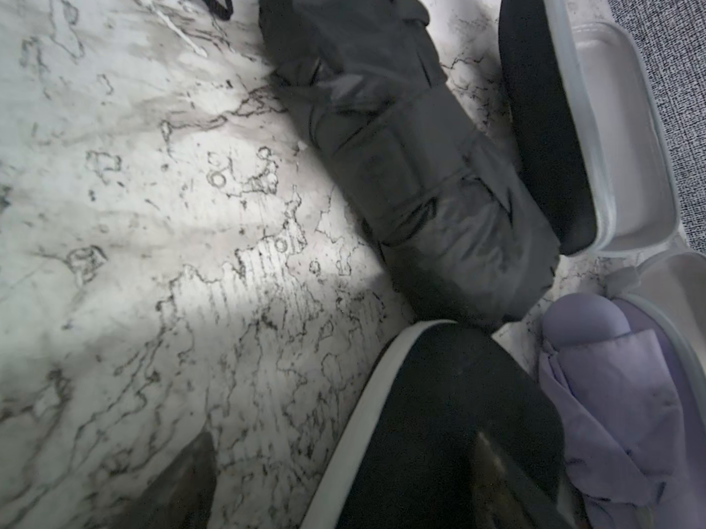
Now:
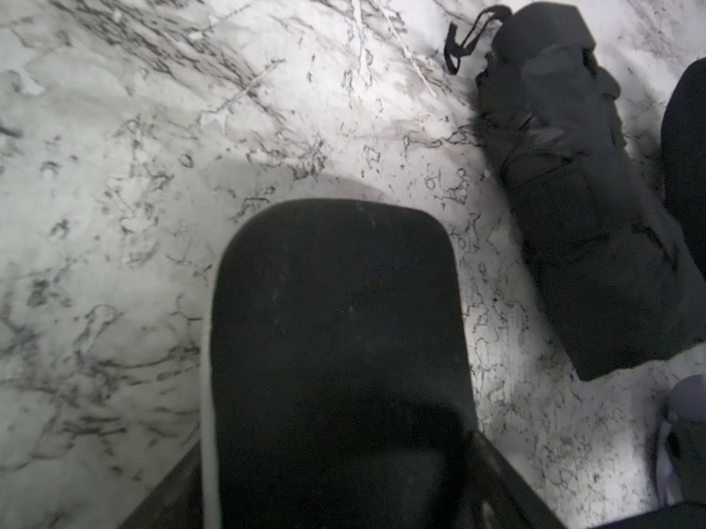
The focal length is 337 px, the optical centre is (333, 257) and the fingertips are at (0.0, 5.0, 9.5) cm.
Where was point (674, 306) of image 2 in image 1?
[517, 262]
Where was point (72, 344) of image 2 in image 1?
out of view
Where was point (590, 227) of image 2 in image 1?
[415, 193]
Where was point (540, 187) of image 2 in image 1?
[353, 153]
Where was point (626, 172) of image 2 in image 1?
[446, 115]
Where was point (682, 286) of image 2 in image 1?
[521, 238]
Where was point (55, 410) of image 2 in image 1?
out of view
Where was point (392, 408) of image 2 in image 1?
out of view
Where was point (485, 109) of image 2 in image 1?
[275, 62]
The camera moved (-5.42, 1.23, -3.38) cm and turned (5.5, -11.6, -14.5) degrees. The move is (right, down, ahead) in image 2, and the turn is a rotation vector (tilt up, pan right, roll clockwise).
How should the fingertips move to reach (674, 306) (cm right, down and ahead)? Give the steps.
Same point in image 1: (517, 262)
Lens distortion: small
Corrected for the turn = (517, 262) rotated by (-5.5, 11.6, 14.5) degrees = (608, 361)
Disparity in x = 608 − 674 = -66 px
Pixels from centre = 608 − 333 = 275 px
Depth = (focal length × move right − pixels from centre × move ahead) / disparity = (337 × (-5.42) − 275 × (-3.38)) / (-66) = (-1826.54 − (-929.5)) / (-66) = -897.04 / (-66) = 13.6 cm
Right of the camera ≈ 13.8 cm
Down from the camera ≈ 1.8 cm
Offset = (right, down, depth) − fingertips = (13.8, 1.8, 13.6) − (0.0, 5.0, 9.5) = (13.8, -3.2, 4.1) cm
Is that point where the fingertips would close? no
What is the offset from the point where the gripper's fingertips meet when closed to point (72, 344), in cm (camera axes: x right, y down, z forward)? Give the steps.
Same point in image 1: out of view, so can't triangulate
Estimated depth ≈ 9.0 cm
Right of the camera = (x − centre x) × depth / focal length = (72 − 333) × 9.0 / 337 = -7.0 cm
Down from the camera = (y − centre y) × depth / focal length = (344 − 257) × 9.0 / 337 = 2.3 cm
Offset = (right, down, depth) − fingertips = (-7.0, 2.3, 9.0) − (0.0, 5.0, 9.5) = (-7.0, -2.7, -0.5) cm
Is that point where the fingertips would close? no
